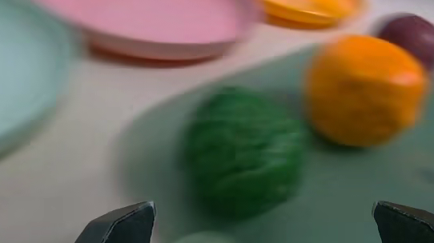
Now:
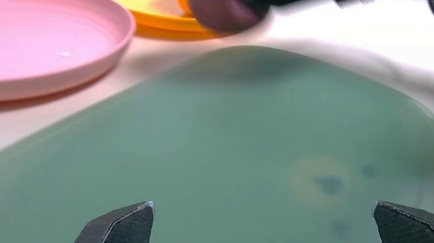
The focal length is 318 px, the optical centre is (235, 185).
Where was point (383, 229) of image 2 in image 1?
on the gripper
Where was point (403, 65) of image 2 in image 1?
out of view
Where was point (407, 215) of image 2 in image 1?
on the gripper
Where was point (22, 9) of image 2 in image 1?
out of view
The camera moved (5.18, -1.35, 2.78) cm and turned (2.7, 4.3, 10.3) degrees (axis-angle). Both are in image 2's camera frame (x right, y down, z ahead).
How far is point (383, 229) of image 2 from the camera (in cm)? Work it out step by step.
Match in image 1: it moves with the camera, so can't triangulate
Depth ≈ 9.7 cm
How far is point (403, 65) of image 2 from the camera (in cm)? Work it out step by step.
Match in image 1: out of view, so can't triangulate
Depth ≈ 33.9 cm
